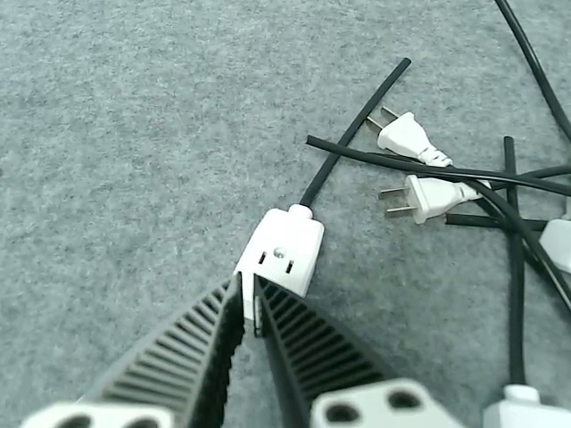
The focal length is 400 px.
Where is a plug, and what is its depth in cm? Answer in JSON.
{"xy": [280, 253], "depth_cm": 17.2}
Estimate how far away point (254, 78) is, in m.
0.26
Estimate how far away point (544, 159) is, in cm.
22.3
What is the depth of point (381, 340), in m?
0.17
